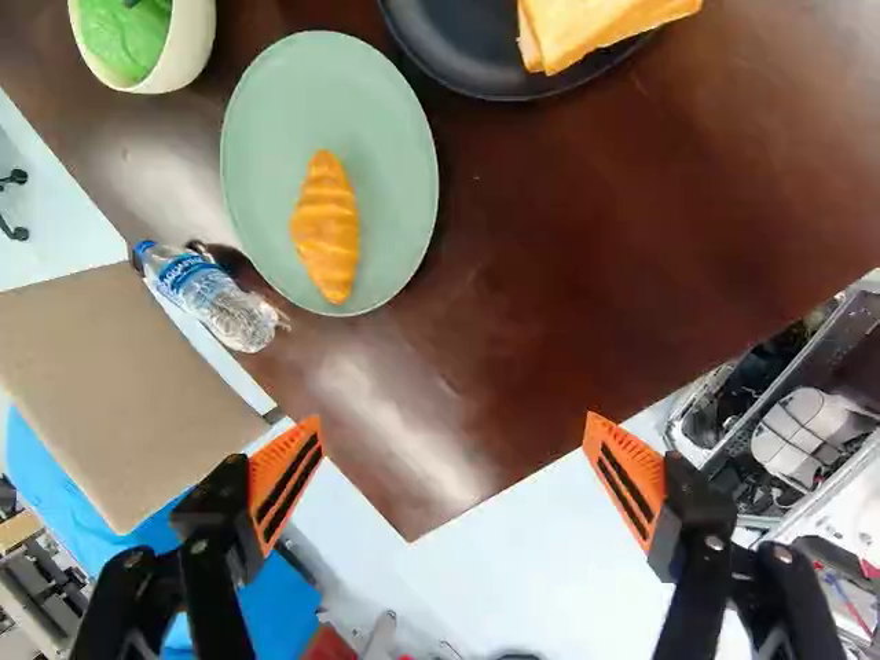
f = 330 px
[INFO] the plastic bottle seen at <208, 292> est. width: 6.3 cm
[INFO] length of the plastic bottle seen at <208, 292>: 20.5 cm
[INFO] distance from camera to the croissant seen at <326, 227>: 31.1 cm
